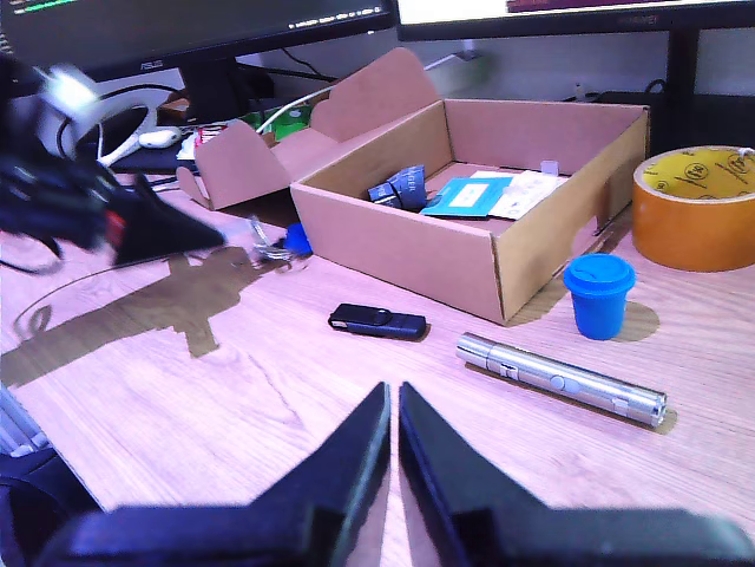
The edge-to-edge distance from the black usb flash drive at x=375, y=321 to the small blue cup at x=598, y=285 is 89 millimeters.
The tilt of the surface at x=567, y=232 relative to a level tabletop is 90 deg.
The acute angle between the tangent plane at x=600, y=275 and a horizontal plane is 2 deg.
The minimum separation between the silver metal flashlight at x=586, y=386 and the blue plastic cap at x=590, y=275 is 36 millimeters.
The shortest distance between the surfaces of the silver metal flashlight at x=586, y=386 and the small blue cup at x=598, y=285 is 36 millimeters.
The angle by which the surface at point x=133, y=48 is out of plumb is 2 deg.
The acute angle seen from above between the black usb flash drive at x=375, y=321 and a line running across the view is 28 deg.
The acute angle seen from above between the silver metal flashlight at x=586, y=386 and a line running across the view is 38 deg.
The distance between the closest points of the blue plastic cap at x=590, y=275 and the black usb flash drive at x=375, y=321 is 89 millimeters.
